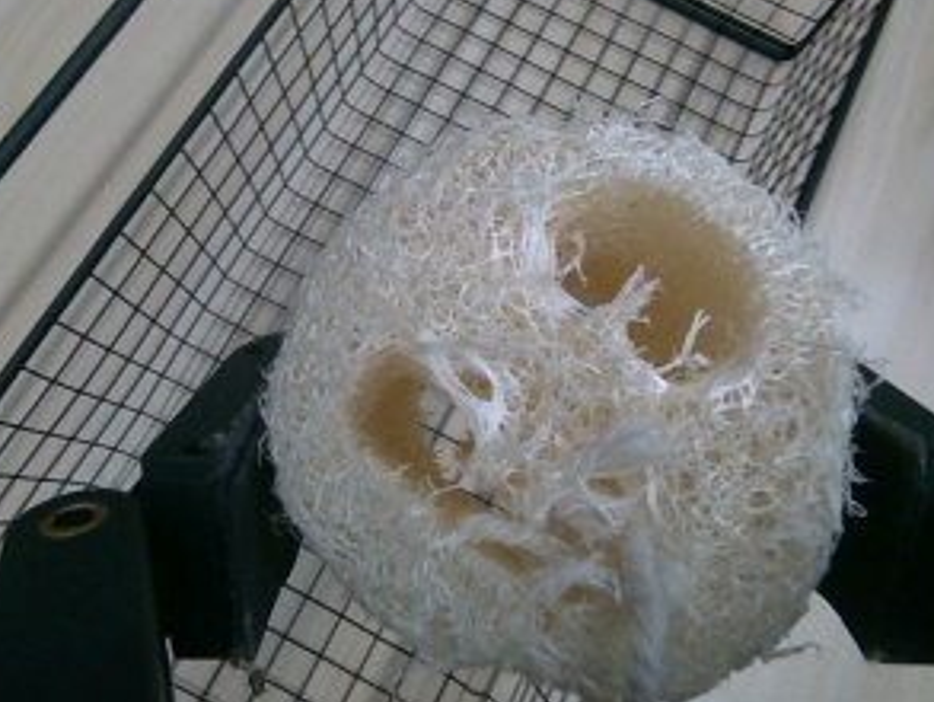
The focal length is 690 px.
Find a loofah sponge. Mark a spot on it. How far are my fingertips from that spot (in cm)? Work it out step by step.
Where the fingertips would meet: at (531, 378), depth ≈ 11.4 cm
Loofah sponge: at (569, 387), depth ≈ 6.6 cm
Ahead = object depth - fingertip depth = 6.6 - 11.4 = -4.8 cm
Right of the fingertips ≈ 0.0 cm
Down from the fingertips ≈ -0.2 cm
Total distance = √(ahead² + right² + down²) = √((-4.8)² + 0.0² + (-0.2)²) = 4.8 cm
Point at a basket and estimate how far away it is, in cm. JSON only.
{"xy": [412, 39], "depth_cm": 27.1}
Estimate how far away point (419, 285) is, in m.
0.069
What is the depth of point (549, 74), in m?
0.271
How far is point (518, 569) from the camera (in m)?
0.063
